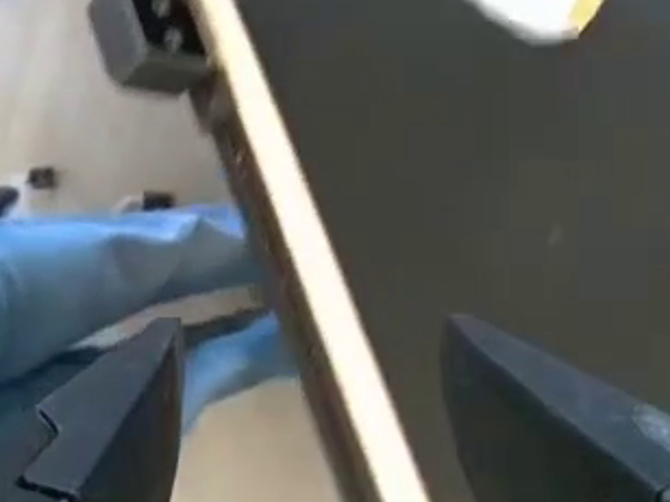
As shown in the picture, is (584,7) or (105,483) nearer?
(105,483)

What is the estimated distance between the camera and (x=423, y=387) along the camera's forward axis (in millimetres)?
287

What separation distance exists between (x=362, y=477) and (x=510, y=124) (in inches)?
6.11

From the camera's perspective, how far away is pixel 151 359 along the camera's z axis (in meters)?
0.087

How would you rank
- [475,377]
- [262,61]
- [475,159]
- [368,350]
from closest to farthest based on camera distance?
[475,377] → [475,159] → [368,350] → [262,61]

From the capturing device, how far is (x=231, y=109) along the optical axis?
327 mm

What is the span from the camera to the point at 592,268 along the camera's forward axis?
9.92 inches

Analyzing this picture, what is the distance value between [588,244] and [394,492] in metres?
0.126

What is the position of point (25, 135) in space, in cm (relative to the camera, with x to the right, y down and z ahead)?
(-75.7, -28.1, 165.0)

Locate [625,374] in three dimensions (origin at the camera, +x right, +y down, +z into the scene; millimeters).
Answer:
(96, 41, 248)

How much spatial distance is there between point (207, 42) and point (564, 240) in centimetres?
18.1

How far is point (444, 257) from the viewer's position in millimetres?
279

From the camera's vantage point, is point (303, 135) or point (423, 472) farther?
point (303, 135)

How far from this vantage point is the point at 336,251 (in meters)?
0.305

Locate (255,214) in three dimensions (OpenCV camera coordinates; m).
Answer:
(-0.037, -0.017, 0.326)

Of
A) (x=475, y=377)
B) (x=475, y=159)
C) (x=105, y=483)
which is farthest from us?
(x=475, y=159)

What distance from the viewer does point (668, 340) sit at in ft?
0.791

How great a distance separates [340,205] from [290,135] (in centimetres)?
4.1

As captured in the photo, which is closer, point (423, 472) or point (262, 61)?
point (423, 472)

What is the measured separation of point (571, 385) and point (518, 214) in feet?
0.615

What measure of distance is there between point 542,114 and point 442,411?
0.118m

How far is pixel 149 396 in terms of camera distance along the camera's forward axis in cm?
8.1

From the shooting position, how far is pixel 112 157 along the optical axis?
4.899ft
